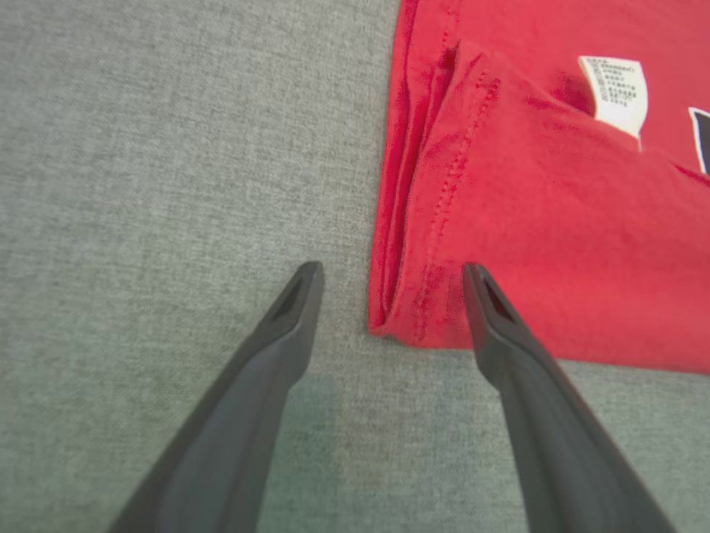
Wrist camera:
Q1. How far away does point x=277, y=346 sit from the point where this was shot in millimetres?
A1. 76

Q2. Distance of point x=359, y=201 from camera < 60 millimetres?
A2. no

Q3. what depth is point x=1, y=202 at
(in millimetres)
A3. 92

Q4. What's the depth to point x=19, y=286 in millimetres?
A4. 90

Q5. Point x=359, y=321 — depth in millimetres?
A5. 103

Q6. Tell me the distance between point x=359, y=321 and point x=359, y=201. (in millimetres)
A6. 35

